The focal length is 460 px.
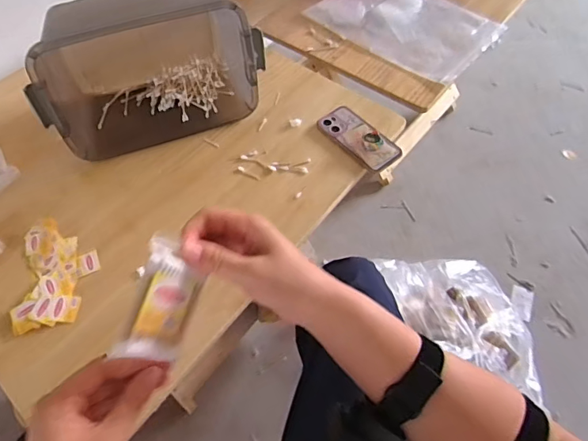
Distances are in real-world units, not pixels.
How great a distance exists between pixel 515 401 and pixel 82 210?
2.297ft

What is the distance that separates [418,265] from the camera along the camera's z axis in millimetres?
1123

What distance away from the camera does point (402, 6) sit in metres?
1.12

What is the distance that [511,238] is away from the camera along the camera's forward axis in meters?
1.40

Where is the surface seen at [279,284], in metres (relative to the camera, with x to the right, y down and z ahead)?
(-0.012, 0.046, 0.360)

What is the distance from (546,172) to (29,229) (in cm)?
151.6

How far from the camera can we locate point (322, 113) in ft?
2.98

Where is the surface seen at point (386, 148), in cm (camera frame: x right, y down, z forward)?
(17.0, -13.7, 84.9)

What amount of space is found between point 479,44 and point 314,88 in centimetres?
42.2

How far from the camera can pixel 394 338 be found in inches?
14.88

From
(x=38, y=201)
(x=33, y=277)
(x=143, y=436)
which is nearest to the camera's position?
(x=33, y=277)

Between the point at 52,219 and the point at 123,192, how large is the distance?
12.5 centimetres

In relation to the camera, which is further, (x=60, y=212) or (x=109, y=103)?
(x=109, y=103)

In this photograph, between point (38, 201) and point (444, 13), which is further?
point (444, 13)

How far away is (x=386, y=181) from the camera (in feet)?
4.81

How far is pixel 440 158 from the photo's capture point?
1572 millimetres

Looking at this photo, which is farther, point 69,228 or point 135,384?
point 69,228

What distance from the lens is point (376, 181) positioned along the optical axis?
58.63 inches

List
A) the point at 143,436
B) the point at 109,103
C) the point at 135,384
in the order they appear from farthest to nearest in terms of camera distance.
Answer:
1. the point at 143,436
2. the point at 109,103
3. the point at 135,384

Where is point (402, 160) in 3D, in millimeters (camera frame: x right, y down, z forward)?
(352, -202, 1503)

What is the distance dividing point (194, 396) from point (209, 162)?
570mm

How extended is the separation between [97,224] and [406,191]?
95.9cm

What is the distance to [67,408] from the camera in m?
0.34
